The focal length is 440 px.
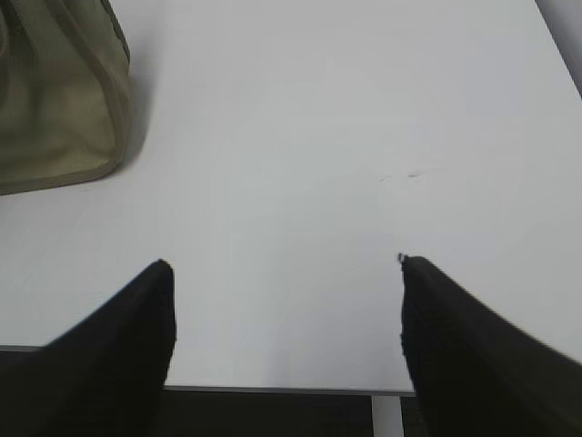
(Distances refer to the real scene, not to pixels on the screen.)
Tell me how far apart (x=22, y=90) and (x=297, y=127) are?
8.97 inches

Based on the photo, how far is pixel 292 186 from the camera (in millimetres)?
391

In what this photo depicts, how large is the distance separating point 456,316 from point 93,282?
12.79 inches

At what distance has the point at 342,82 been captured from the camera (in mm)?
455

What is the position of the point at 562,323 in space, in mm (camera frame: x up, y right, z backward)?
(-87, 192, -321)

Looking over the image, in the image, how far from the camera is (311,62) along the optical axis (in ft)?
1.548

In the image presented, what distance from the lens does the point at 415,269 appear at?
110 mm

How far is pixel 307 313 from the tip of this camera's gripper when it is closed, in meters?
0.218

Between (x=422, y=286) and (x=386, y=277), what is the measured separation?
249mm

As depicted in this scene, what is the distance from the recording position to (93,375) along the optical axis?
0.240ft

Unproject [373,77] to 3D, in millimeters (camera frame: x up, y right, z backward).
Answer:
(127, 82, -457)

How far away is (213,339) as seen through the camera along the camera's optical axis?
324 millimetres

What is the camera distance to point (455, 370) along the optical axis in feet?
0.283

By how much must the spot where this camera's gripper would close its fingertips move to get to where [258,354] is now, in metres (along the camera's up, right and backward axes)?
(-0.083, -0.023, -0.196)

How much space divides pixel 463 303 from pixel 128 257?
1.038 feet

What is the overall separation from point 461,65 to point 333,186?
0.201 metres

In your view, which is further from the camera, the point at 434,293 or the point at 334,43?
the point at 334,43

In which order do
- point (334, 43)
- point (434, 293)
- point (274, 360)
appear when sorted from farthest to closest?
point (334, 43), point (274, 360), point (434, 293)

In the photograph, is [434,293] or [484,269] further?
[484,269]

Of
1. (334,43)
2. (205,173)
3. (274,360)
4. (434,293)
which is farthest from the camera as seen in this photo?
(334,43)

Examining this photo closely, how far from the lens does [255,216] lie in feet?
1.235

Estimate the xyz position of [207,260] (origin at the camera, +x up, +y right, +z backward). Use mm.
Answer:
(-47, -68, -357)

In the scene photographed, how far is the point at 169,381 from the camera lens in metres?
0.310

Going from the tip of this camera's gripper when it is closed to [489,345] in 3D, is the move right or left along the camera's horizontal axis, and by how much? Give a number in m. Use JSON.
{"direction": "right", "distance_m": 0.035}

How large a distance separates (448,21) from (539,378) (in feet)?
1.652

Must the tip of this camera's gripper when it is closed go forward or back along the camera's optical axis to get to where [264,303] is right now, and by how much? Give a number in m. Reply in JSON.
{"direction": "forward", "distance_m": 0.215}
